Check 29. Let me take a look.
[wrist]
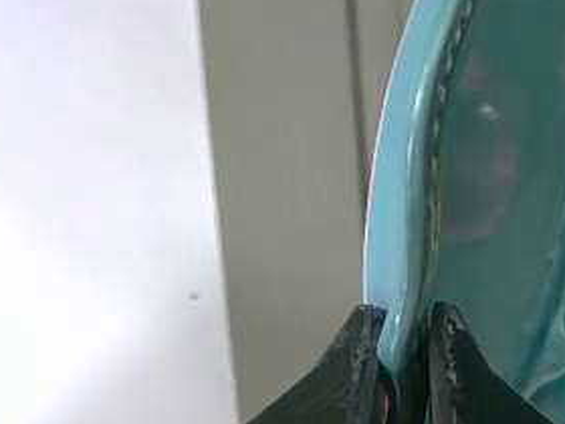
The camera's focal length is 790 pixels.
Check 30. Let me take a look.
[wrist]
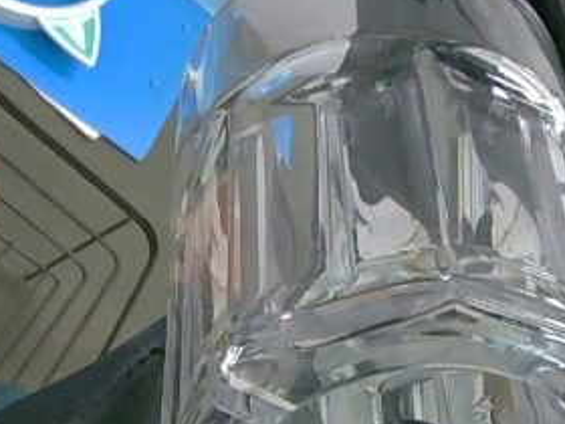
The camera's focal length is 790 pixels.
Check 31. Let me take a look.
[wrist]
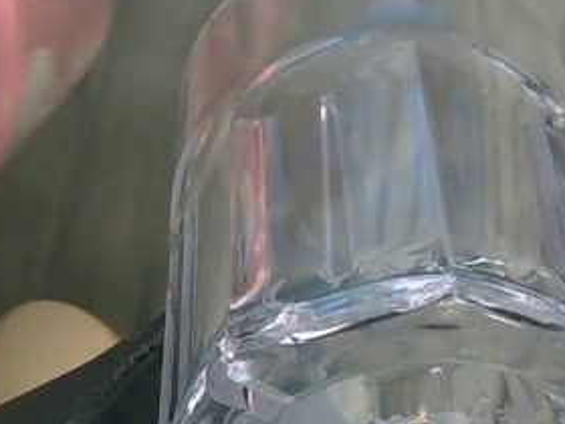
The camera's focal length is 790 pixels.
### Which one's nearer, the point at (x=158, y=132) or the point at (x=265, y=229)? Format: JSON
{"answer": "point at (x=265, y=229)"}

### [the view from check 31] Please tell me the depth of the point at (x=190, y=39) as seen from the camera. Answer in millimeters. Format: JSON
{"answer_mm": 259}

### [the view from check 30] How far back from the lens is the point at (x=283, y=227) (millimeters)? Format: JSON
{"answer_mm": 97}

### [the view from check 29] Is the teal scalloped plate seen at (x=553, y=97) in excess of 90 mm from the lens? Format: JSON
{"answer": true}

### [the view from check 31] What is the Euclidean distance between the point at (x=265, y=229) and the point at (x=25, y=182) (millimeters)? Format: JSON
{"answer_mm": 191}

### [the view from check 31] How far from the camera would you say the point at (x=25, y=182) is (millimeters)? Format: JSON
{"answer_mm": 271}

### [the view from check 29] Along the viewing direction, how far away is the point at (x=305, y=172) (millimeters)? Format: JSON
{"answer_mm": 754}

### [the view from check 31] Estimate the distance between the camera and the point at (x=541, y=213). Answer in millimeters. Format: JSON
{"answer_mm": 97}

